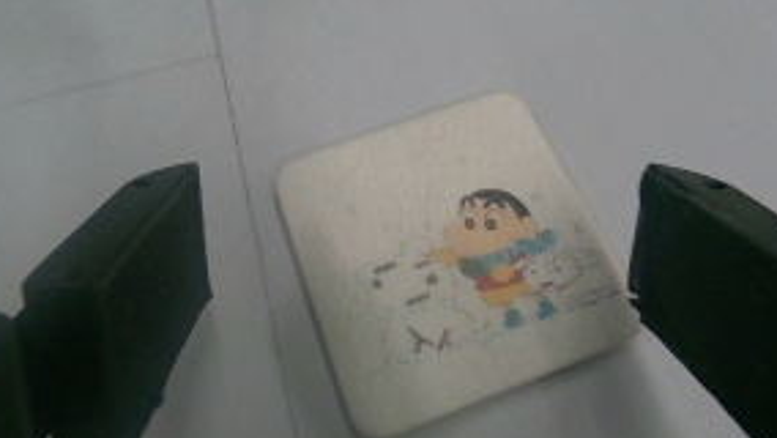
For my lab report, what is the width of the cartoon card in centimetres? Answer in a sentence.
It's about 5.7 centimeters across.
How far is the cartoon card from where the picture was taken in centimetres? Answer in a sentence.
The camera is 11.3 centimeters from the cartoon card.
